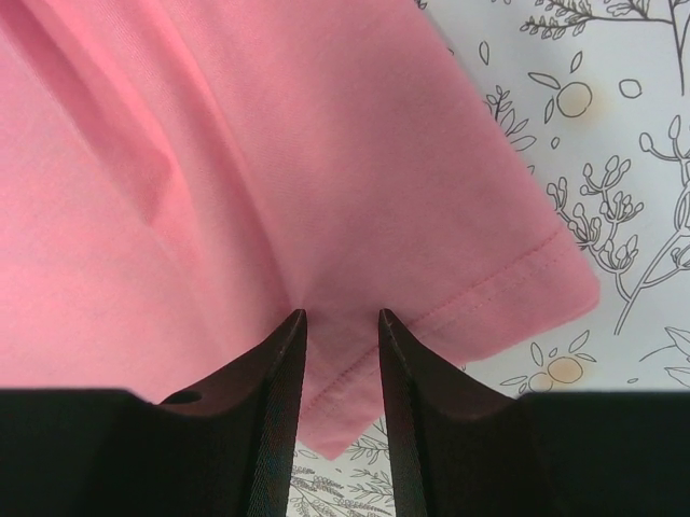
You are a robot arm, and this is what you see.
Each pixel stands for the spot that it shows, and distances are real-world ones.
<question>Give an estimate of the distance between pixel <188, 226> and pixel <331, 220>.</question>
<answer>50mm</answer>
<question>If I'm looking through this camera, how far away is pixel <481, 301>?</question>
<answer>143mm</answer>
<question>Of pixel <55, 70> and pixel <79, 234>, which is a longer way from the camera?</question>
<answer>Pixel <79, 234></answer>
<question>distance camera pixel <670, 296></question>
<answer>135mm</answer>
